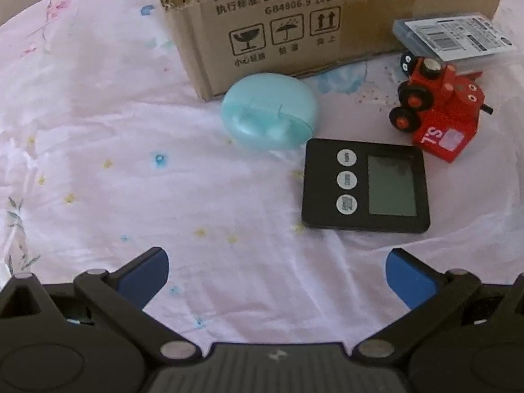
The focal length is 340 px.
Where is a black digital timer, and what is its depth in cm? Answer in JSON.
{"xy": [365, 192], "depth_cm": 17.1}
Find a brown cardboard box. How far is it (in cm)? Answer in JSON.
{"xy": [326, 16], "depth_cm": 18.3}
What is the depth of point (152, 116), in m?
0.211
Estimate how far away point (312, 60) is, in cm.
21.1
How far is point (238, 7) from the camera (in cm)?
16.0
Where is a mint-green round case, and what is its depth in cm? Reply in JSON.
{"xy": [269, 111], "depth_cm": 18.3}
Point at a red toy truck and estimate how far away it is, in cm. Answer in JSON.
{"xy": [439, 107], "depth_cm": 16.1}
